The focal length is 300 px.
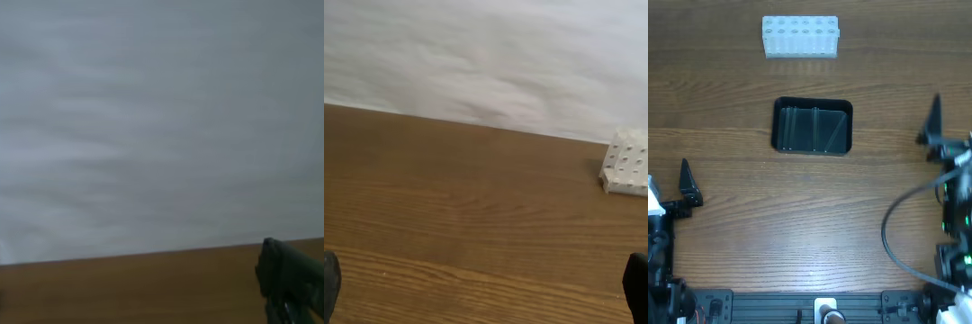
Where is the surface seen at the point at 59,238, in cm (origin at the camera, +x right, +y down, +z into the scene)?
(-21.4, 16.1, 58.7)

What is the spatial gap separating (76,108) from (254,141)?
0.35m

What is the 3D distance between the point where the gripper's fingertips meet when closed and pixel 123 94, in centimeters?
46.2

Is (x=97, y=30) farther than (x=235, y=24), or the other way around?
(x=235, y=24)

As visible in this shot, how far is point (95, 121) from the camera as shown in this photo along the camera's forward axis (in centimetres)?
53.4

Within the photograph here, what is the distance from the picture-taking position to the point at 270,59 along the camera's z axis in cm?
57.5

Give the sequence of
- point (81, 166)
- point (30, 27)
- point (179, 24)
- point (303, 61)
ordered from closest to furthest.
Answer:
point (30, 27) → point (179, 24) → point (81, 166) → point (303, 61)

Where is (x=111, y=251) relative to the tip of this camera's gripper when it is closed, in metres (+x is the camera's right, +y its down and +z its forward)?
(-0.092, 0.161, 0.525)

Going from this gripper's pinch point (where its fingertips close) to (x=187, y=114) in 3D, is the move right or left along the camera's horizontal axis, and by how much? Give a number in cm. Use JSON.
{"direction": "right", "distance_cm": 6.1}

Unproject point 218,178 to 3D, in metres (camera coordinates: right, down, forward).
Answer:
(0.111, 0.034, 0.625)

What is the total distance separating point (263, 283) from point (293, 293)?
1.7cm

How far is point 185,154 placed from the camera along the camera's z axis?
1.940 ft

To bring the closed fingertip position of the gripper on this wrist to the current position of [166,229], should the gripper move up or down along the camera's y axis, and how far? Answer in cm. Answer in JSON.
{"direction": "down", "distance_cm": 11.3}

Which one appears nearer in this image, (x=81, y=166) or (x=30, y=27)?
(x=30, y=27)

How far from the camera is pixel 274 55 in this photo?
574 mm

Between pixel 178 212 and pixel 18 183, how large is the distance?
33.1cm

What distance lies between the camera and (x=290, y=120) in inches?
24.54

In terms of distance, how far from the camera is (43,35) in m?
0.47

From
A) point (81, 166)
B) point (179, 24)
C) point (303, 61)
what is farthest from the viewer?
point (303, 61)

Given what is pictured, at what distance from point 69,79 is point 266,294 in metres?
0.49

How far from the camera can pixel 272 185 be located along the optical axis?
0.66 metres

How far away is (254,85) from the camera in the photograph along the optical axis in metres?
0.58

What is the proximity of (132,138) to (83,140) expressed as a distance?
0.09m

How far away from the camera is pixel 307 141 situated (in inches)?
25.50

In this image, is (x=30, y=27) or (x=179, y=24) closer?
(x=30, y=27)

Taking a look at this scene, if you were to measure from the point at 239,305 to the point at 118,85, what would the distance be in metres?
0.43

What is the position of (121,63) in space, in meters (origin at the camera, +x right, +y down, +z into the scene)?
(-0.073, -0.173, 0.515)
